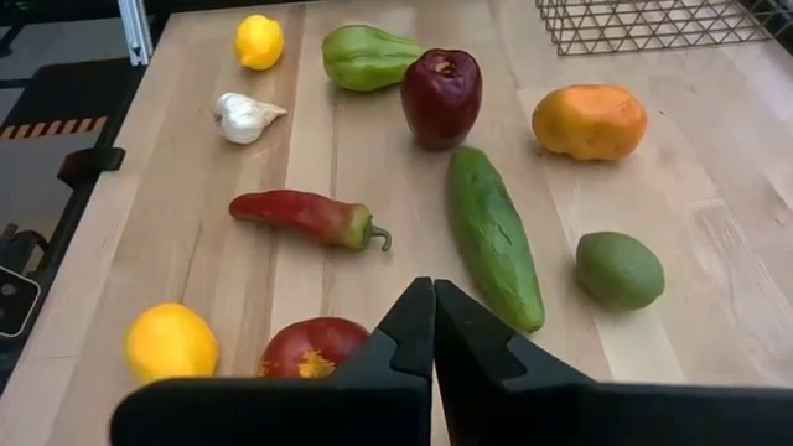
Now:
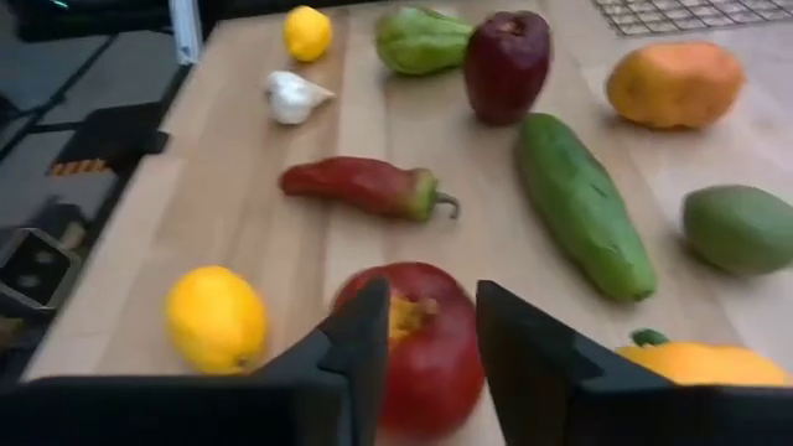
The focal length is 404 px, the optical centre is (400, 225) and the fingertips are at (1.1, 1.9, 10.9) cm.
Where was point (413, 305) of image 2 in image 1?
[326, 361]
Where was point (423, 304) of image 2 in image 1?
[334, 361]
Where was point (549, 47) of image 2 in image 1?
[479, 86]
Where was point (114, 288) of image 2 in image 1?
[78, 312]
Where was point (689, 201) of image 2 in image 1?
[582, 242]
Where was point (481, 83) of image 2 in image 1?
[416, 116]
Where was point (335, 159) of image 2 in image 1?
[280, 192]
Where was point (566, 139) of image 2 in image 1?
[487, 180]
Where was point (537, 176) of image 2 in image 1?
[458, 214]
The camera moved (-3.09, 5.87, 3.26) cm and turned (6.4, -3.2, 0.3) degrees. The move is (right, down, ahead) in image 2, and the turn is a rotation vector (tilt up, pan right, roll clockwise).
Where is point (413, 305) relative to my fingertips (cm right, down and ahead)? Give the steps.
Same point in image 1: (326, 361)
Lens distortion: small
Corrected for the turn = (326, 361) rotated by (-6.4, 3.2, -0.3) degrees = (347, 412)
Parallax in y = 412 - 305 = 107 px
Pixels from centre = 412 - 225 = 187 px
Depth = (focal length * move down - pixels from centre * move ahead) / parallax = (404 * 5.87 - 187 * 3.26) / 107 = (2371.48 - 609.62) / 107 = 1761.86 / 107 = 16.5 cm
Right of the camera = (x - centre x) * depth / focal length = (413 - 400) * 16.5 / 404 = 0.5 cm
Down from the camera = (y - centre y) * depth / focal length = (305 - 225) * 16.5 / 404 = 3.3 cm
From the fingertips = (right, down, depth) - fingertips = (0.5, 3.3, 16.5) - (1.1, 1.9, 10.9) = (-0.6, 1.4, 5.6) cm
Is that point where the fingertips would close? no
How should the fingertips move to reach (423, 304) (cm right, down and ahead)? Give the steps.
Same point in image 1: (334, 361)
Lens distortion: small
Corrected for the turn = (334, 361) rotated by (-6.4, 3.2, -0.3) degrees = (355, 412)
Parallax in y = 412 - 304 = 108 px
Pixels from centre = 412 - 225 = 187 px
Depth = (focal length * move down - pixels from centre * move ahead) / parallax = (404 * 5.87 - 187 * 3.26) / 108 = (2371.48 - 609.62) / 108 = 1761.86 / 108 = 16.3 cm
Right of the camera = (x - centre x) * depth / focal length = (423 - 400) * 16.3 / 404 = 0.9 cm
Down from the camera = (y - centre y) * depth / focal length = (304 - 225) * 16.3 / 404 = 3.2 cm
From the fingertips = (right, down, depth) - fingertips = (0.9, 3.2, 16.3) - (1.1, 1.9, 10.9) = (-0.2, 1.3, 5.4) cm
Is that point where the fingertips would close? no
